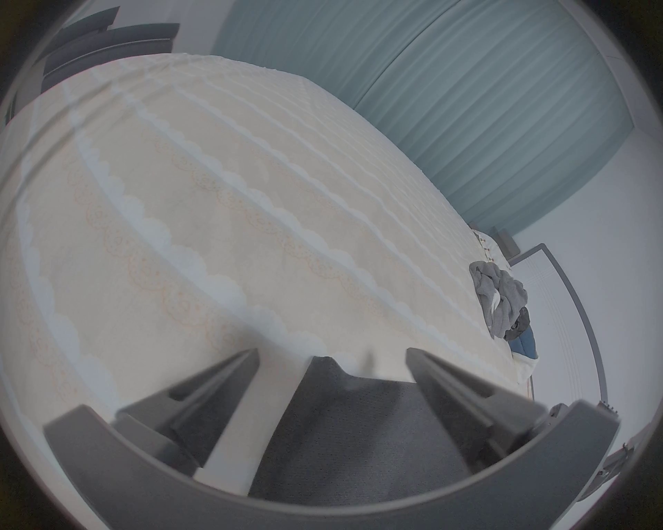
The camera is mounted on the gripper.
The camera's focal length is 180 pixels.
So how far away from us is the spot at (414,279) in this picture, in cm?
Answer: It's roughly 20.8 cm from the lens.
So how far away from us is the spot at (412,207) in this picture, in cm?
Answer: It's roughly 35.4 cm from the lens.
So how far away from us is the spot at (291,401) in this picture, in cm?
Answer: It's roughly 7.8 cm from the lens.
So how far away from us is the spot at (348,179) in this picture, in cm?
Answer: It's roughly 23.9 cm from the lens.
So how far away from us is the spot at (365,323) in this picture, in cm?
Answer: It's roughly 13.4 cm from the lens.
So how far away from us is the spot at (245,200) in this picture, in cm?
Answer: It's roughly 12.4 cm from the lens.
